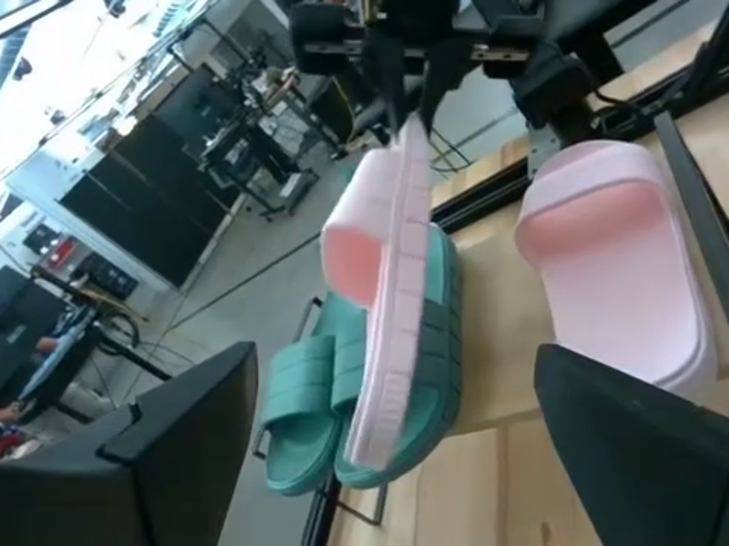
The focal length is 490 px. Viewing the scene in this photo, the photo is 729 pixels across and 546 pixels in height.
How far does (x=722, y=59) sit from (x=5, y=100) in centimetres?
527.4

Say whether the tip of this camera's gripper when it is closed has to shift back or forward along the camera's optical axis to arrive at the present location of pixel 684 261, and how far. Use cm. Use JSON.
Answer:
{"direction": "forward", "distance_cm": 16.7}

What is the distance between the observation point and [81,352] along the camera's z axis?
2789 mm

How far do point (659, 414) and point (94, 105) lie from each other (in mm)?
5457

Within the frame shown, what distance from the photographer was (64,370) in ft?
8.878

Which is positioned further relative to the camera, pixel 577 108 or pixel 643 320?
pixel 577 108

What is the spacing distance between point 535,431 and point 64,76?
527.9cm

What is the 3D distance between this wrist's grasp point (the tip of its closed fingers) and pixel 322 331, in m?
0.440

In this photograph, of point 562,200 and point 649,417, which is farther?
point 562,200

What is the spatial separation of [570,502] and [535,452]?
0.059 meters

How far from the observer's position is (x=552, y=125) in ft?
2.259

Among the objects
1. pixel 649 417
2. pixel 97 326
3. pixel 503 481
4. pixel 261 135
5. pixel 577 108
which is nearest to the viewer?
pixel 649 417

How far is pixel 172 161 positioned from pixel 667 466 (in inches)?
217.78

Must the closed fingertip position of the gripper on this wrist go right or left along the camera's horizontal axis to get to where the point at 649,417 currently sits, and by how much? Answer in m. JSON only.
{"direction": "right", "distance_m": 0.034}

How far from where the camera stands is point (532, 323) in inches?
14.72

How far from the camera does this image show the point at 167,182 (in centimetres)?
506.0

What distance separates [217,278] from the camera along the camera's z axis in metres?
4.877

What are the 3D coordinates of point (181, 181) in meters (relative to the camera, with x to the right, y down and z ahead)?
(-1.926, -0.965, 5.125)

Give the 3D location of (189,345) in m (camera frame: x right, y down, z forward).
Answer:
(-1.511, 0.620, 4.187)

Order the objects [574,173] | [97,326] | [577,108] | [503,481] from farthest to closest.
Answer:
[97,326]
[577,108]
[503,481]
[574,173]

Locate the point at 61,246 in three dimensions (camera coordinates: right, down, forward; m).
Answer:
(-2.924, -0.257, 4.648)

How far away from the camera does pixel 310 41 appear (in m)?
0.368

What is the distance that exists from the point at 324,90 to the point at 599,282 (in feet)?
13.644

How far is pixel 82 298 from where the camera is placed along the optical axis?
2.891 m

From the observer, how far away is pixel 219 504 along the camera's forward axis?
3.29 inches

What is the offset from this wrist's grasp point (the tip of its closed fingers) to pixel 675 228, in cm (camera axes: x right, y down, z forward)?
(17.6, -4.7, 18.4)

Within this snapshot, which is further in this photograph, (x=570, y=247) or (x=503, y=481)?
(x=503, y=481)
